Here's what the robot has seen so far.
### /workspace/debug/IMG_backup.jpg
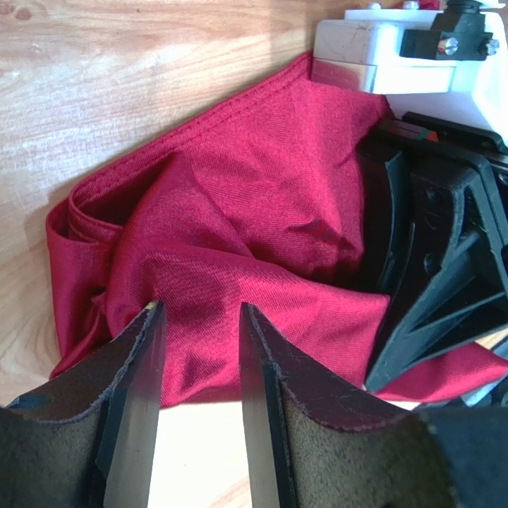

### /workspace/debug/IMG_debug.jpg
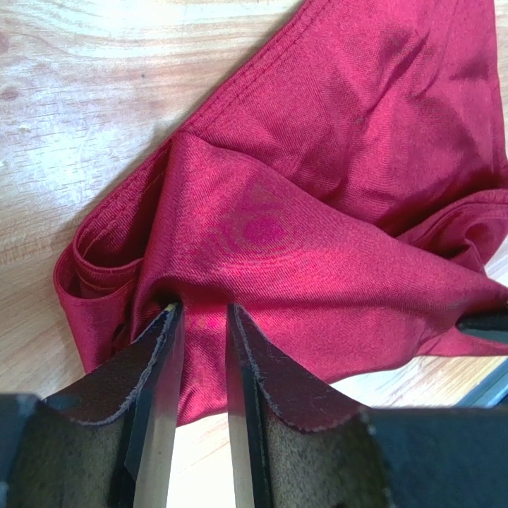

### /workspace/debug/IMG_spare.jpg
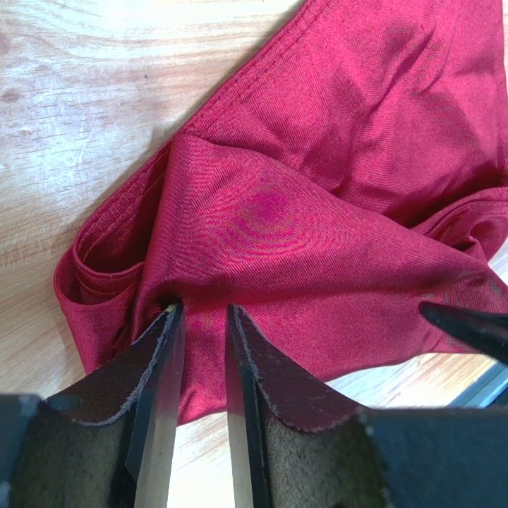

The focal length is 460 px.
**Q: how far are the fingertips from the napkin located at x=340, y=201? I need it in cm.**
around 7.2cm

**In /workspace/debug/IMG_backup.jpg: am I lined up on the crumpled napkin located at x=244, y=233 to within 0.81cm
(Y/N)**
N

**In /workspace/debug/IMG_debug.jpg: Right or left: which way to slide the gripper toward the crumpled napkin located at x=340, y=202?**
right

